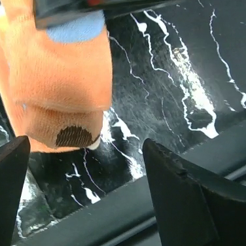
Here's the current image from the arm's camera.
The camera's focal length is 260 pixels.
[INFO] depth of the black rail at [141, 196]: 20.0 cm
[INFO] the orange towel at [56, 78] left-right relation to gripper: Left
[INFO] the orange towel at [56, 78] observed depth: 13.7 cm
